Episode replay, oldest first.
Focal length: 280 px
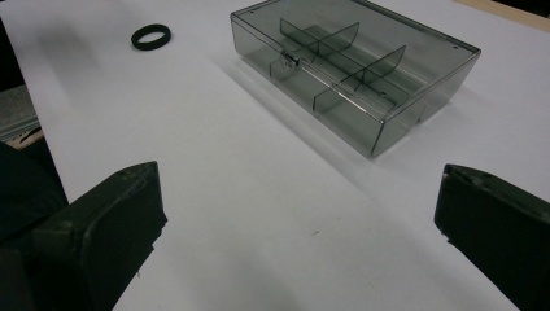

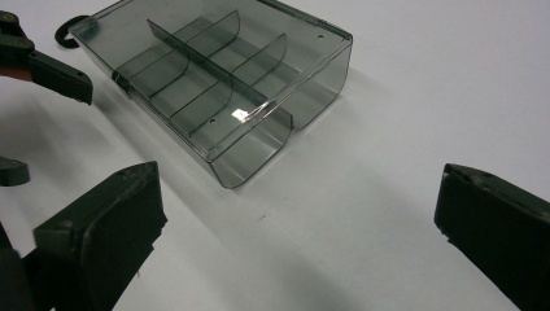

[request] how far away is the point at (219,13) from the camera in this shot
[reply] roughly 27.8 cm
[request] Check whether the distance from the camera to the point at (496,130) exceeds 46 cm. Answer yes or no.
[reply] no
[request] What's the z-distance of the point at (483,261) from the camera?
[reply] roughly 7.3 cm
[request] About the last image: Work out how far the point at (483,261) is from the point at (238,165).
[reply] roughly 13.9 cm
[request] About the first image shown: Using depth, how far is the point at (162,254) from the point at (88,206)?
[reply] roughly 12.7 cm
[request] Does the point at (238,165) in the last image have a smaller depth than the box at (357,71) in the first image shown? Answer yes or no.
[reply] yes
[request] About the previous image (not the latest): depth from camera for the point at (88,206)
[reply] roughly 6.1 cm
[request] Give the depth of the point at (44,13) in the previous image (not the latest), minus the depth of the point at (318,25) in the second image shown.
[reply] 18.4 cm
